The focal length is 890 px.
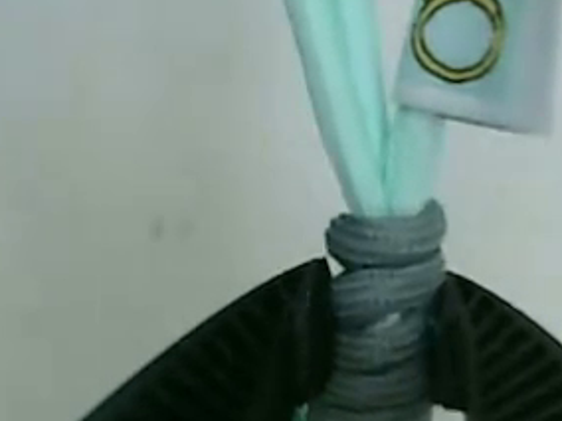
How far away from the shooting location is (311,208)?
9.96 inches

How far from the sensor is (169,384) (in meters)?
0.11

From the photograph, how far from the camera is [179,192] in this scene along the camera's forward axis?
269 millimetres

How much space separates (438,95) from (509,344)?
3.5 centimetres

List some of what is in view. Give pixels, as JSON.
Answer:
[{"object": "grey-wrapped green cord", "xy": [382, 327]}, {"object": "white tag", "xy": [485, 0]}]

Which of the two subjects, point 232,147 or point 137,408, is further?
point 232,147

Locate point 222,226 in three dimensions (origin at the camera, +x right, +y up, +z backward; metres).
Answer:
(-0.017, -0.004, -0.264)

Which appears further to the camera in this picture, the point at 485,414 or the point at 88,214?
the point at 88,214

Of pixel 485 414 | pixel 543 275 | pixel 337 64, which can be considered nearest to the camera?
pixel 485 414

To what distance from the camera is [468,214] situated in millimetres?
235

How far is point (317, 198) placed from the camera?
0.25m

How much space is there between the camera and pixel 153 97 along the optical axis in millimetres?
271

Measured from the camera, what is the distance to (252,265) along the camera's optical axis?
0.26 m

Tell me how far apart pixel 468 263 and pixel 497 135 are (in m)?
0.04

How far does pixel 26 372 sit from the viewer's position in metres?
0.29

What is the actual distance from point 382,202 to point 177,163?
0.14 metres

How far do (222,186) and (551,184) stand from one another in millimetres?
95

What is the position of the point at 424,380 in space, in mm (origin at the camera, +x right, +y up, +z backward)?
(21, -25, -132)
